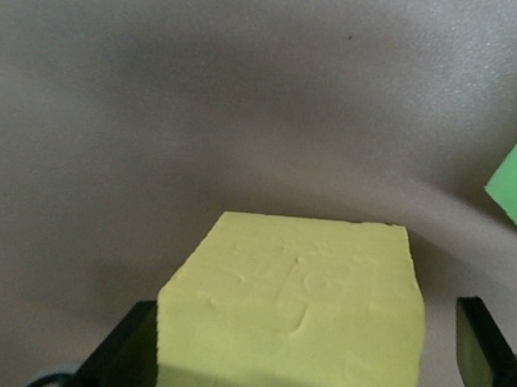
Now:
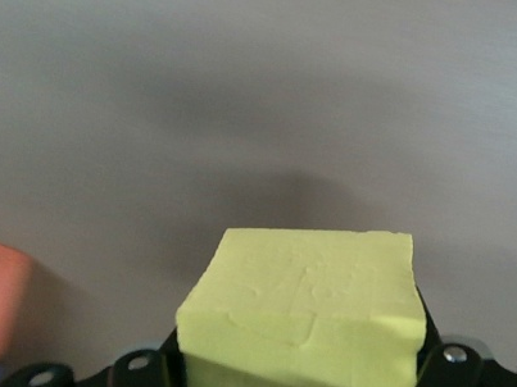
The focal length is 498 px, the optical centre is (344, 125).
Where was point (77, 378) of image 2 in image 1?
on the gripper
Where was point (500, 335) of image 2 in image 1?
[73, 180]
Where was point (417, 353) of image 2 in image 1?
on the gripper
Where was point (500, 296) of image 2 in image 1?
[70, 121]
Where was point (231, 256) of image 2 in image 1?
moved
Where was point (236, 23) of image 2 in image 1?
out of view
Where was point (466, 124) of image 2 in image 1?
out of view
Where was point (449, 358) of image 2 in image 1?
on the gripper
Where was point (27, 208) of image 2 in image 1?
out of view
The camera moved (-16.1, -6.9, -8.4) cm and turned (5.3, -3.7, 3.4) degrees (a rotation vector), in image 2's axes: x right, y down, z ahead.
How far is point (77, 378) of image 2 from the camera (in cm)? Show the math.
Same point in image 1: it moves with the camera, so can't triangulate
Depth ≈ 27.8 cm
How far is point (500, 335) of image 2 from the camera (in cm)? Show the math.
Same point in image 1: (73, 180)
Lens distortion: small
Without the rotation = (73, 180) rotated by (-5.3, 3.7, -3.4) degrees = (114, 240)
Shift in x = 114 - 500 = -386 px
Pixels from centre = 114 - 344 = -230 px
Depth = (focal length * move right - pixels from centre * move ahead) / shift = (498 * (-16.1) - (-230) * (-8.4)) / (-386) = (-8017.8 - 1932) / (-386) = -9949.8 / (-386) = 25.8 cm
